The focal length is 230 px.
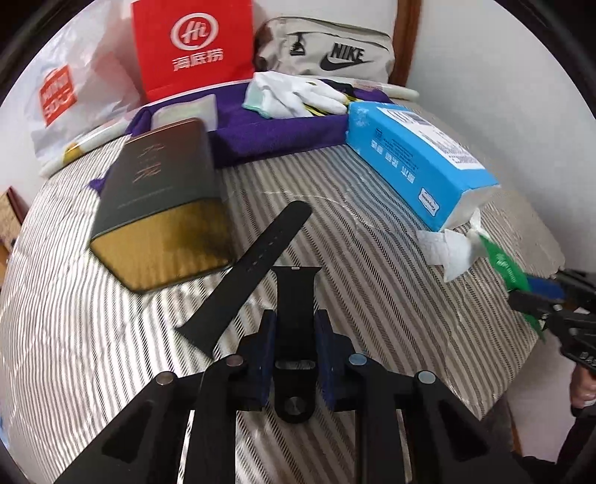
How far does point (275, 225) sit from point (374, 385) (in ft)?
0.426

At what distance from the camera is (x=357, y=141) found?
22.1cm

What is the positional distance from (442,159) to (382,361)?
0.155 m

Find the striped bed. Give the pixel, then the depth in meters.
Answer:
(354,297), 0.140 meters

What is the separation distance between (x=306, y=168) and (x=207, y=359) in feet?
0.613

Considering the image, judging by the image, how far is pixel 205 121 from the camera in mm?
227

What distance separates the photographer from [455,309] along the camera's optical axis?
0.138 meters

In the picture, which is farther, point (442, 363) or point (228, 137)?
point (228, 137)

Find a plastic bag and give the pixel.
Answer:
(71, 93)

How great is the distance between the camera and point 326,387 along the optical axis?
7.1cm

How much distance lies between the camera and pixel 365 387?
0.208 ft

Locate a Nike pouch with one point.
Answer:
(328,48)

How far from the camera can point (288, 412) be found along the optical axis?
9.9cm

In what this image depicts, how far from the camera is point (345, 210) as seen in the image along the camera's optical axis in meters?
0.182

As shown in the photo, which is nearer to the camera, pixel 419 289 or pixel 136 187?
pixel 136 187

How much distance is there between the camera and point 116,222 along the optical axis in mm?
85

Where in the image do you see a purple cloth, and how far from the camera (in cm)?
(276, 130), 19.7 cm

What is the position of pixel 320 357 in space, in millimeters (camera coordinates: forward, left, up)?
(87, -11, -40)

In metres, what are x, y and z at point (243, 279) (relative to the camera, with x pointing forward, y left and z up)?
(0.143, 0.032, -0.013)

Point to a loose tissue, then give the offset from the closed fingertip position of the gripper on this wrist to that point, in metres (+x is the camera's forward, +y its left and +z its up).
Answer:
(453, 252), offset (0.025, -0.131, 0.040)

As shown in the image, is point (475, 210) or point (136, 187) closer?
point (136, 187)

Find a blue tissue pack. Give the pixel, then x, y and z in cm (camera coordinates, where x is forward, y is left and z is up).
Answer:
[421,159], at (15.0, -10.2, 7.9)

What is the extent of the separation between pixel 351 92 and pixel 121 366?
1.223 feet
